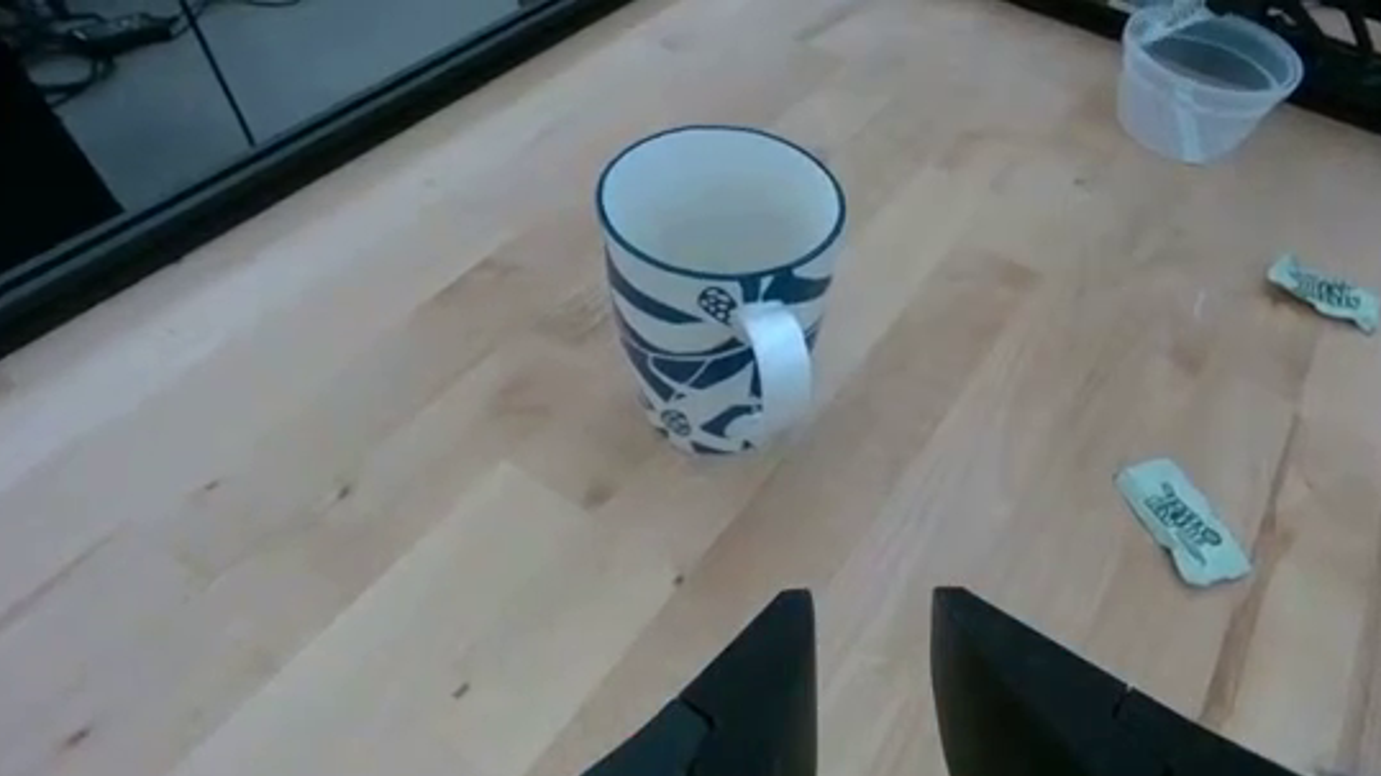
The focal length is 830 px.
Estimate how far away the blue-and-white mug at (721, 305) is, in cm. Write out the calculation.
Real span ~ 12.5 cm
Endpoints: (721, 126), (721, 452)
Span in pixels = 452 - 126 = 326 px
Depth = focal length * real span / span in pixels = 830 * 12.5 / 326 = 31.8 cm
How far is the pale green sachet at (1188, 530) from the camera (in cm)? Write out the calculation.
Real span ~ 6.1 cm
Endpoints: (1139, 464), (1224, 579)
Span in pixels = sqrt((1224 - 1139)**2 + (579 - 464)**2) = 143 px
Depth = focal length * real span / span in pixels = 830 * 6.1 / 143 = 35.4 cm
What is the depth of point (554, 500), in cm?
33.3
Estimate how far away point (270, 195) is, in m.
0.418
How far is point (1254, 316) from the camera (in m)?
0.440
